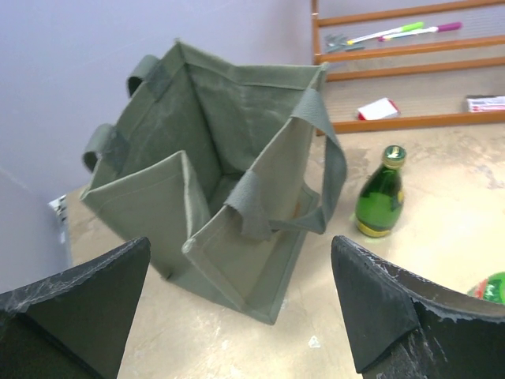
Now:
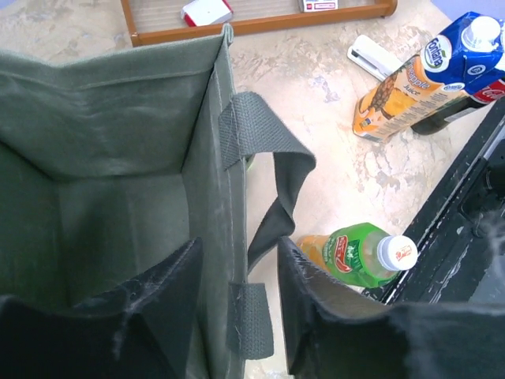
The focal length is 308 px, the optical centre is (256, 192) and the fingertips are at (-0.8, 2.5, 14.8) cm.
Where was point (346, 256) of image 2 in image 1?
[484, 294]
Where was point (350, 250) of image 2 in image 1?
[490, 288]
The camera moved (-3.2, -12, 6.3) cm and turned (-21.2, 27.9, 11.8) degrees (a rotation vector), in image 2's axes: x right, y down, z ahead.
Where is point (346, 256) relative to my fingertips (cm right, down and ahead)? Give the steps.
Same point in image 1: (484, 294)
Lens distortion: small
With the camera's turn undone = (484, 294) rotated by (21.2, -27.9, -11.8) degrees = (301, 143)
Parallax in y = 143 − 256 = -113 px
Pixels from centre = 143 − 192 = -49 px
Depth = (focal length × move down − pixels from centre × move ahead) ÷ parallax = (308 × (-12) − (-49) × 6.3) ÷ (-113) = (-3696 − (-308.7)) ÷ (-113) = -3387.3 ÷ (-113) = 30.0 cm
Right of the camera = (x − centre x) × depth ÷ focal length = (346 − 256) × 30.0 ÷ 308 = 8.8 cm
Down from the camera = (y − centre y) × depth ÷ focal length = (256 − 192) × 30.0 ÷ 308 = 6.2 cm
From the fingertips = (right, down, depth) − fingertips = (8.8, 6.2, 30.0) − (-0.8, 2.5, 14.8) = (9.6, 3.7, 15.2) cm
Between the fingers? no
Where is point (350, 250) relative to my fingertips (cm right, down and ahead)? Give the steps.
Same point in image 1: (490, 288)
Lens distortion: small
With the camera's turn undone = (490, 288) rotated by (21.2, -27.9, -11.8) degrees = (305, 137)
Parallax in y = 137 − 250 = -113 px
Pixels from centre = 137 − 192 = -55 px
Depth = (focal length × move down − pixels from centre × move ahead) ÷ parallax = (308 × (-12) − (-55) × 6.3) ÷ (-113) = (-3696 − (-346.5)) ÷ (-113) = -3349.5 ÷ (-113) = 29.6 cm
Right of the camera = (x − centre x) × depth ÷ focal length = (350 − 256) × 29.6 ÷ 308 = 9.0 cm
Down from the camera = (y − centre y) × depth ÷ focal length = (250 − 192) × 29.6 ÷ 308 = 5.6 cm
From the fingertips = (right, down, depth) − fingertips = (9.0, 5.6, 29.6) − (-0.8, 2.5, 14.8) = (9.8, 3.1, 14.8) cm
Between the fingers? no
